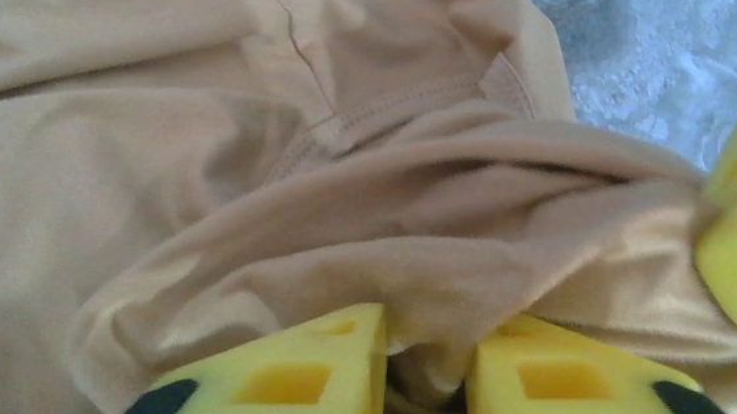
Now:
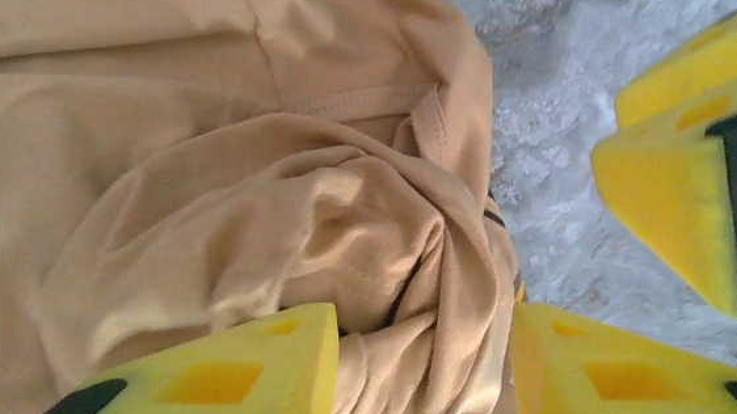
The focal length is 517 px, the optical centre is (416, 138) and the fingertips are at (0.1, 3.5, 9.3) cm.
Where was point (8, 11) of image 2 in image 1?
[25, 34]
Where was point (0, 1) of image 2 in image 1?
[16, 26]
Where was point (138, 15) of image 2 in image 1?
[161, 23]
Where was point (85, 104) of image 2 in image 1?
[117, 121]
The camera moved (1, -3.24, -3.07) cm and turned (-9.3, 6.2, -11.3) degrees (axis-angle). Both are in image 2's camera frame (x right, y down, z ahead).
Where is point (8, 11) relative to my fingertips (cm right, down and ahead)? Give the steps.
Match in image 1: (25, 34)
Lens distortion: small
Without the rotation = (25, 34) rotated by (9.3, -6.2, 11.3) degrees = (-58, -167)
Parallax in y = -167 - 11 = -178 px
Pixels from centre = -167 - 138 = -305 px
Depth = (focal length * move down - pixels from centre * move ahead) / parallax = (517 * (-3.24) - (-305) * (-3.07)) / (-178) = (-1675.08 - 936.35) / (-178) = -2611.43 / (-178) = 14.7 cm
Right of the camera: about -11.8 cm
Down from the camera: about -3.7 cm
Offset = (right, down, depth) - fingertips = (-11.8, -3.7, 14.7) - (0.1, 3.5, 9.3) = (-11.9, -7.2, 5.4) cm
Between the fingers? no
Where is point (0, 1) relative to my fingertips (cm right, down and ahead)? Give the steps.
Match in image 1: (16, 26)
Lens distortion: small
Without the rotation = (16, 26) rotated by (9.3, -6.2, 11.3) degrees = (-69, -180)
Parallax in y = -180 - 1 = -181 px
Pixels from centre = -180 - 138 = -318 px
Depth = (focal length * move down - pixels from centre * move ahead) / parallax = (517 * (-3.24) - (-318) * (-3.07)) / (-181) = (-1675.08 - 976.26) / (-181) = -2651.34 / (-181) = 14.6 cm
Right of the camera: about -11.9 cm
Down from the camera: about -3.9 cm
Offset = (right, down, depth) - fingertips = (-11.9, -3.9, 14.6) - (0.1, 3.5, 9.3) = (-12.0, -7.4, 5.3) cm
Between the fingers? no
